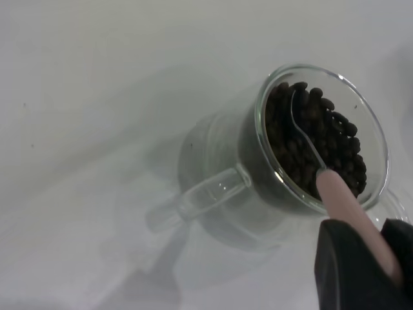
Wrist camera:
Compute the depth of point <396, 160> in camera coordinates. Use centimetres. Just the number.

35.4

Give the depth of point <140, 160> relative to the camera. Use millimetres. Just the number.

253

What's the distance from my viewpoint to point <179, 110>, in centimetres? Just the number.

27.8

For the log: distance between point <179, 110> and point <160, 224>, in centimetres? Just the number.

8.3

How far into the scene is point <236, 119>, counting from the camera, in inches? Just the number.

11.6

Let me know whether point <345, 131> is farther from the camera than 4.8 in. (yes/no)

yes

